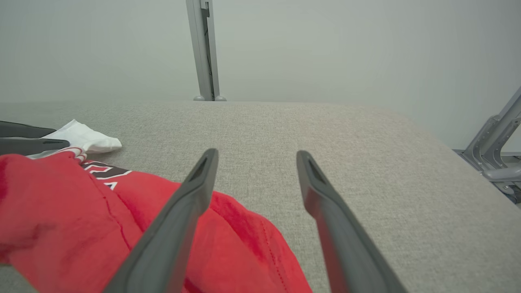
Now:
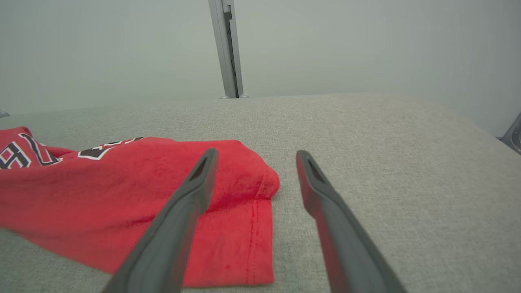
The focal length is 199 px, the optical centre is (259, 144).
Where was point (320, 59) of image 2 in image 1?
[298, 65]
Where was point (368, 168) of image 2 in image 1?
[334, 187]
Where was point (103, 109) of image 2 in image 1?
[57, 105]
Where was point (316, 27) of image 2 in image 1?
[296, 33]
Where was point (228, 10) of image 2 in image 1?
[206, 7]
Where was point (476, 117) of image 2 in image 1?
[442, 130]
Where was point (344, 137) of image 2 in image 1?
[313, 151]
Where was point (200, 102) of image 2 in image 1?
[166, 104]
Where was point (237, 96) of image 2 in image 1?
[212, 97]
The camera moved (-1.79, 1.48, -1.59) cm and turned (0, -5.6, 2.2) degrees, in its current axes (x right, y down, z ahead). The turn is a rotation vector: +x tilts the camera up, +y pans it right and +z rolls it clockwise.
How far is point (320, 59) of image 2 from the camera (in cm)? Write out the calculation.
Match in image 1: (298, 65)
Lens distortion: small
Corrected for the turn = (298, 65) rotated by (0, 5.6, -2.2) degrees = (315, 61)
Shift in x = 315 − 320 = -5 px, too small to triangulate
Estimated depth ≈ 59.0 cm
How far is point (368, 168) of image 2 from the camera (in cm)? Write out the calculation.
Match in image 1: (334, 187)
Lens distortion: small
Corrected for the turn = (334, 187) rotated by (0, 5.6, -2.2) degrees = (359, 185)
Shift in y = 185 − 168 = 17 px
Pixels from centre = 185 − 144 = 41 px
Depth = (focal length × move down − pixels from centre × move ahead) / shift = (199 × 1.48 − 41 × (-1.59)) / 17 = (294.52 − (-65.19)) / 17 = 359.71 / 17 = 21.2 cm
